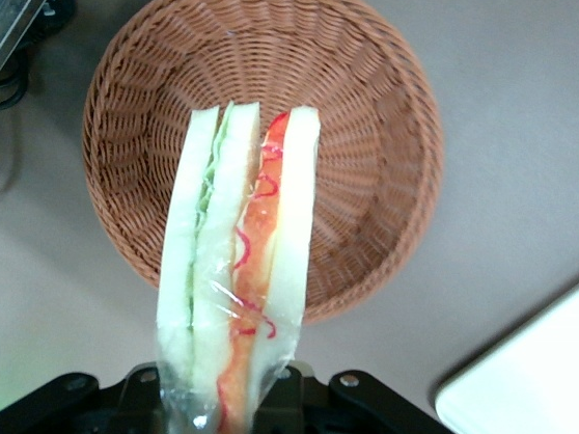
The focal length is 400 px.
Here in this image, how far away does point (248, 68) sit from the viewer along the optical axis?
33.9 centimetres

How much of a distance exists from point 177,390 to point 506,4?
36.5cm

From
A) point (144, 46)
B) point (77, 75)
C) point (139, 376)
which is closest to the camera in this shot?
point (139, 376)

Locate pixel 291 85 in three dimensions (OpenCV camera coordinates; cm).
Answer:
(0.1, -11.1, 33.9)

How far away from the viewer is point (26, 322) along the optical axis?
46.6cm

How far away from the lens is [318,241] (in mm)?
391

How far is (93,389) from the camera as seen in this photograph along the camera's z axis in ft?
0.353

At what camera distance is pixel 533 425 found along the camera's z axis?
0.454 metres

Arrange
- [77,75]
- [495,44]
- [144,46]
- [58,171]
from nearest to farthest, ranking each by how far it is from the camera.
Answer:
[144,46] < [495,44] < [77,75] < [58,171]

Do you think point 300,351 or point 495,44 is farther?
point 300,351

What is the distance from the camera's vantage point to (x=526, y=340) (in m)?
0.419

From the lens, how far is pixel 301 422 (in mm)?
87

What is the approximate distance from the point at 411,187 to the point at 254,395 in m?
0.250

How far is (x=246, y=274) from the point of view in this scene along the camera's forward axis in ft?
0.426

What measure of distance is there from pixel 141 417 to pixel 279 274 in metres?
0.058

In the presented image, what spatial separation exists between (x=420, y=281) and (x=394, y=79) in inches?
8.14

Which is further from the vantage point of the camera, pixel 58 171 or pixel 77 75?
pixel 58 171

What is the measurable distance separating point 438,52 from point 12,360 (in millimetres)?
581

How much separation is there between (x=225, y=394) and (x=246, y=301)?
27 millimetres

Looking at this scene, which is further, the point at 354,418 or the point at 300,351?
the point at 300,351

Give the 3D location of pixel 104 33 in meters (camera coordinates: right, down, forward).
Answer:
(-0.166, -0.165, 0.353)

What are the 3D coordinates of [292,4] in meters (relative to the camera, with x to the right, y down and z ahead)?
(0.002, -0.158, 0.295)

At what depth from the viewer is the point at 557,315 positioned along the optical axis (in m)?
0.406
